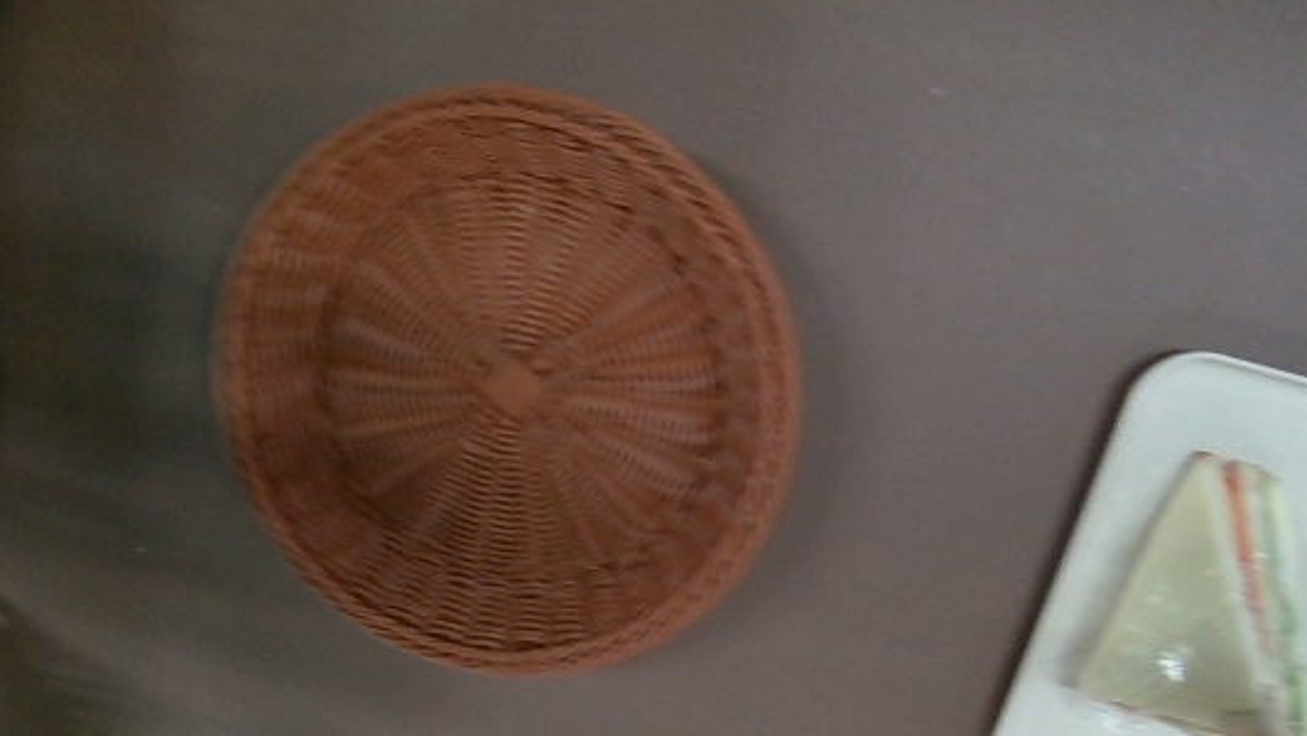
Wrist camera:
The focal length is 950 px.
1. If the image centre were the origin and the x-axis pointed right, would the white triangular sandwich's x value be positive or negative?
positive
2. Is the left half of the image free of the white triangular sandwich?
yes
